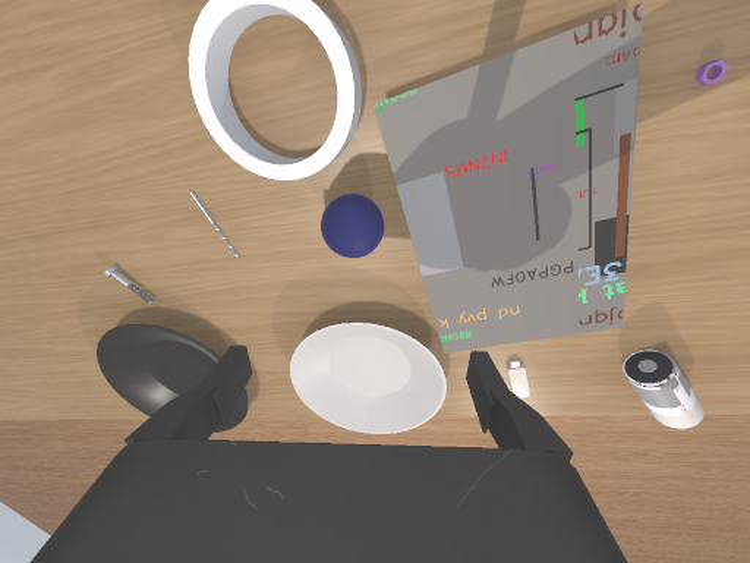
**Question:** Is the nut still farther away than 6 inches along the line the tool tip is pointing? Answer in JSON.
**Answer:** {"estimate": false}

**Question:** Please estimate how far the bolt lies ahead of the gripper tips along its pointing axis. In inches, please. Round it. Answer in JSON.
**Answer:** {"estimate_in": 5}

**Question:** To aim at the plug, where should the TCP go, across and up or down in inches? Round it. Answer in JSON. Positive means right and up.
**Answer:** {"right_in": 5, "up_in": -4}

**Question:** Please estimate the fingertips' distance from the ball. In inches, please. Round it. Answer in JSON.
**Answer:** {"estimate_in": 3}

